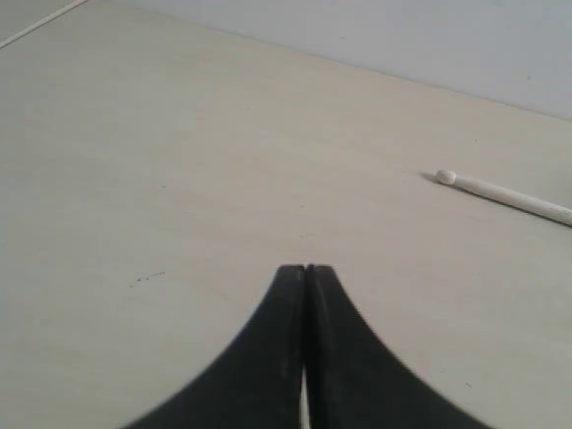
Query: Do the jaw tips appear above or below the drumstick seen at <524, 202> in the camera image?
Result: below
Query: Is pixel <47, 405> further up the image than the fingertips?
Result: no
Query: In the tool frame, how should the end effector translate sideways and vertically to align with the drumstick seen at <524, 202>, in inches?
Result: 8.2 inches to the right, 4.7 inches down
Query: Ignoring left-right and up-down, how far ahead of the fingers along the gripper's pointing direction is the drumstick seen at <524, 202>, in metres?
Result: 0.324 metres
